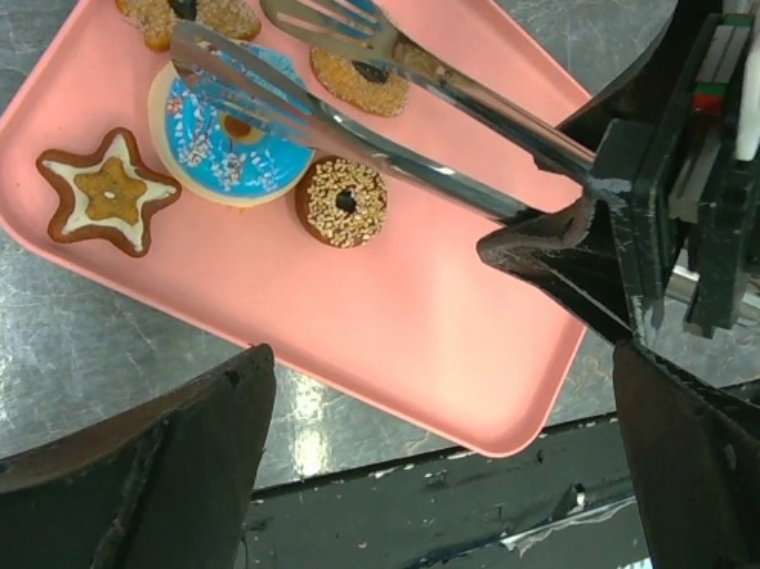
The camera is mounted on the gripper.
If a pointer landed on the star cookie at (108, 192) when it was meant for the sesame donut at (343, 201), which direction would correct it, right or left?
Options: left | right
right

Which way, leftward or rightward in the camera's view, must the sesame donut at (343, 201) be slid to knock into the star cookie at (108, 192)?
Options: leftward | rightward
leftward

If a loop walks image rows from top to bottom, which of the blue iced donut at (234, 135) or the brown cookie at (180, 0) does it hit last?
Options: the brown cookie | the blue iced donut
the blue iced donut

